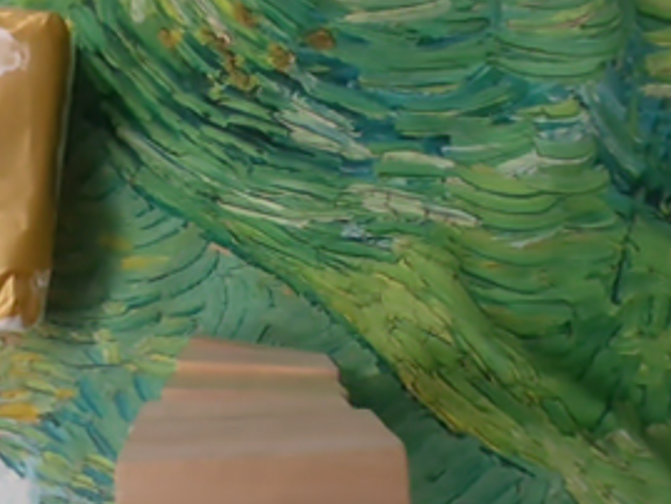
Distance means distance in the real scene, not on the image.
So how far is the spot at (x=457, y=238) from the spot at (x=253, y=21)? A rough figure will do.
14 cm
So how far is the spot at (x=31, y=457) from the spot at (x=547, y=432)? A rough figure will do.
24 cm
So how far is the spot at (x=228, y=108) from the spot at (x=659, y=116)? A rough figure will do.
21 cm
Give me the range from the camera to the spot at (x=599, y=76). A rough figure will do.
54 cm
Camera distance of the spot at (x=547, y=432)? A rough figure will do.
53 cm
